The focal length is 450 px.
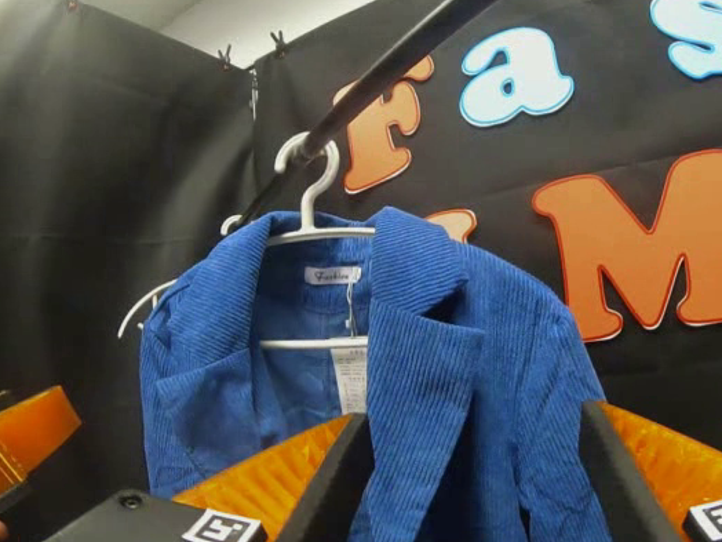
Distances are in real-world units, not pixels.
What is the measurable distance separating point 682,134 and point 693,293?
27.5 cm

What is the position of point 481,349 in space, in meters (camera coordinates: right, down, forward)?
(0.074, 0.058, 0.270)

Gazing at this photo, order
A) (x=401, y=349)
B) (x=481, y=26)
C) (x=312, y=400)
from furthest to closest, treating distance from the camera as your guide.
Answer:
(x=481, y=26) → (x=312, y=400) → (x=401, y=349)

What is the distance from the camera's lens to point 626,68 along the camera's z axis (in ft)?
1.811

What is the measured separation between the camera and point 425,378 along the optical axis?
0.869ft

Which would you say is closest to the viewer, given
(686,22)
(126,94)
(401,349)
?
(401,349)

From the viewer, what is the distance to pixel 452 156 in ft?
2.479

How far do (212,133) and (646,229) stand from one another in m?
0.979

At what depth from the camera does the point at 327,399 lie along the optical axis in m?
0.357

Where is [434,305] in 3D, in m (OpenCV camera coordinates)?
(0.046, 0.025, 0.276)

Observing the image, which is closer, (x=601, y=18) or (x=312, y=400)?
(x=312, y=400)

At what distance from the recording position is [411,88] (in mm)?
811

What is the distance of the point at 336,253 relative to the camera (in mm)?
374

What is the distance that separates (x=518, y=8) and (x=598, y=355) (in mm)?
729

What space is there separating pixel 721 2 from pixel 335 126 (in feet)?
2.361

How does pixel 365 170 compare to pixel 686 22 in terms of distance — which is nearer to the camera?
pixel 686 22

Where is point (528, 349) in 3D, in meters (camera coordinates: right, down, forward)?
(0.105, 0.060, 0.268)

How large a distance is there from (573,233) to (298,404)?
1.648 feet

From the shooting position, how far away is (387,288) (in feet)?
0.941

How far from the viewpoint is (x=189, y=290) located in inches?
13.60

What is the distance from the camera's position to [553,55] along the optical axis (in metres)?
0.631

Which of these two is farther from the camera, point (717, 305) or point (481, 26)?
point (481, 26)

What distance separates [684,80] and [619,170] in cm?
20.6
